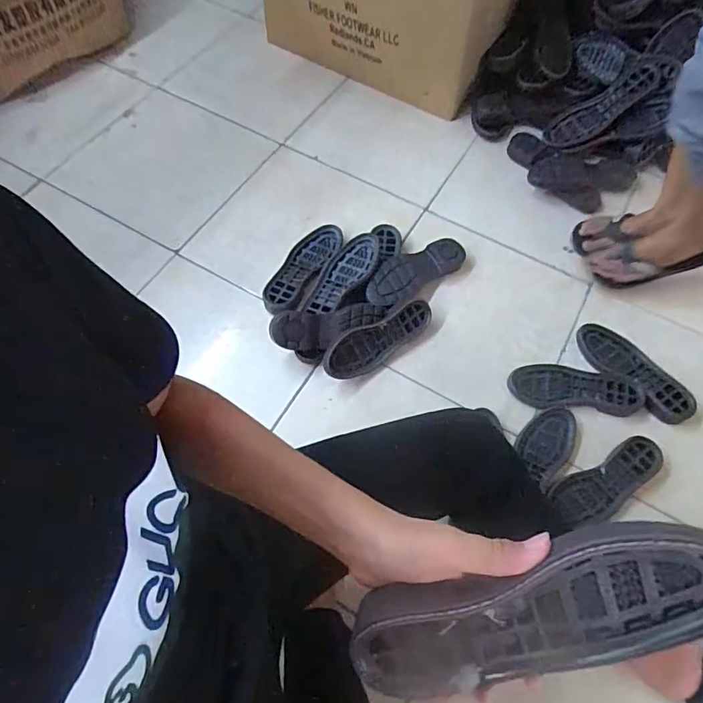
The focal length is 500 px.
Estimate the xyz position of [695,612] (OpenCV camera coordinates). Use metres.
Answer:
(0.202, 0.153, 0.296)

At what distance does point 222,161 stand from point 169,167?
0.15 m

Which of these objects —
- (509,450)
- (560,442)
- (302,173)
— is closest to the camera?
(509,450)

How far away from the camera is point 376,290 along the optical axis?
1.01 metres

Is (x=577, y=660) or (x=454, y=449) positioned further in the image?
(x=454, y=449)

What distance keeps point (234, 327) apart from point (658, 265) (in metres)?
0.85

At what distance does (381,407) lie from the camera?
95.6 centimetres

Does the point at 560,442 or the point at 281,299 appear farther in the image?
the point at 281,299

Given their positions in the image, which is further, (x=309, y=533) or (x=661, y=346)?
(x=661, y=346)

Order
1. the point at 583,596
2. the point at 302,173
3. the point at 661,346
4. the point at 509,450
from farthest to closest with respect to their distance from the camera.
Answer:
the point at 302,173
the point at 661,346
the point at 509,450
the point at 583,596

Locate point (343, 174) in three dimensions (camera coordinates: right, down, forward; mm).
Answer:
(-19, -436, 1238)

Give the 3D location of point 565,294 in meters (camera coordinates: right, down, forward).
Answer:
(0.456, -0.122, 1.073)

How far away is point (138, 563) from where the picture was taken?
28.1 cm

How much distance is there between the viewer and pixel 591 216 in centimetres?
115.5

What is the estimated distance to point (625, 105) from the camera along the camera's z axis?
1.17m

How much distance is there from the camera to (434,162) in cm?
124.5

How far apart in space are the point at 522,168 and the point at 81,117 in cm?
114.4

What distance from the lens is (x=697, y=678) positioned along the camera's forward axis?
28.22 inches

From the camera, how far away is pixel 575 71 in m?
1.21

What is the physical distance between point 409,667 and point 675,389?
0.85 meters

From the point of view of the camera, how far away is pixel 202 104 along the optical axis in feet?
4.40

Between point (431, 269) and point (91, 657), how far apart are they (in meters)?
0.92

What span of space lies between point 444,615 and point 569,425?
67.9cm
